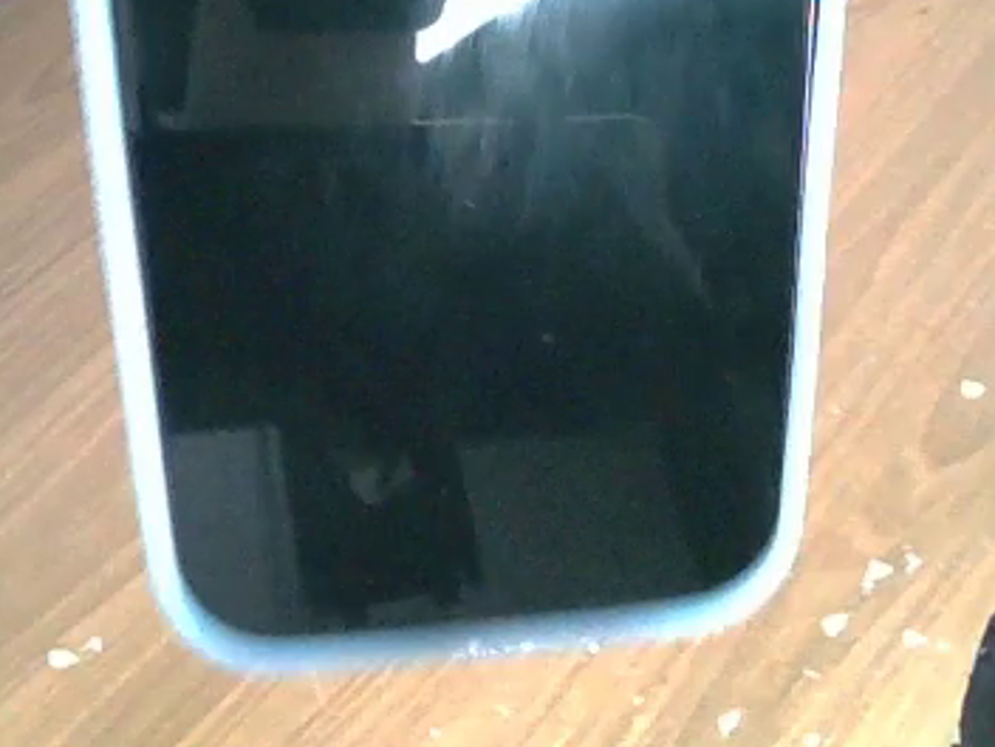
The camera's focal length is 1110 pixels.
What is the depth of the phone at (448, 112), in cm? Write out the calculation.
Physical size ≈ 7.5 cm
Opposite edges: (90, 141), (834, 81)
Apparent size = √((834 − 90)² + (141 − 81)²) = 746 px
Distance from the camera = focal length × physical size / apparent size = 1110 × 7.5 / 746 = 11.2 cm
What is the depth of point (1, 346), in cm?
43.0
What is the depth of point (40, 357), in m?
0.43
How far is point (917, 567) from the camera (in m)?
0.38
